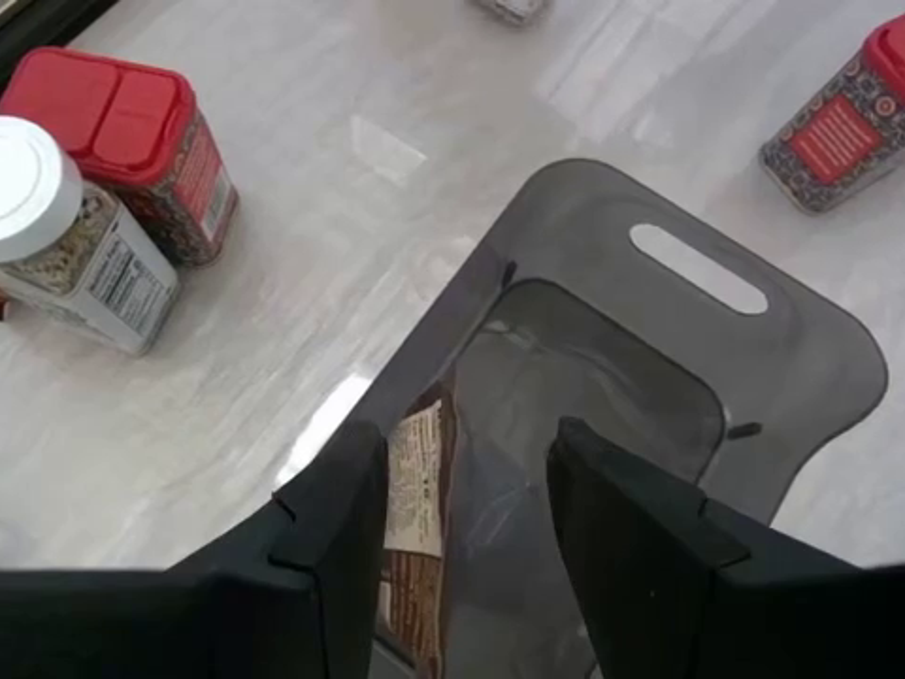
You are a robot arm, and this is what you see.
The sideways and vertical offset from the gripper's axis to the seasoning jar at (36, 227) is 0.123 meters to the left and 0.026 meters up.
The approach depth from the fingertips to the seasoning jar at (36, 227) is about 0.087 meters.
